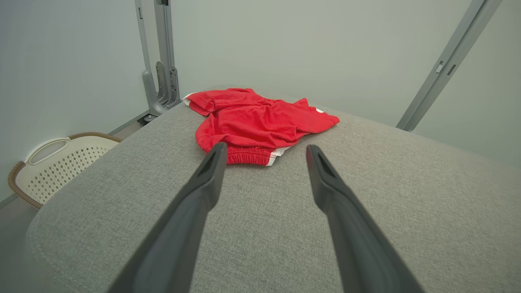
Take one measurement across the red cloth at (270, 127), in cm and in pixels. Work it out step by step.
True size ≈ 20.9 cm
Opposite edges: (201, 124), (324, 130)
Apparent size = sqrt((324 - 201)^2 + (130 - 124)^2) = 123 px
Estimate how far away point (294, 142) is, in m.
0.294
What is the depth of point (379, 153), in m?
0.336
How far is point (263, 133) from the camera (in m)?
0.267
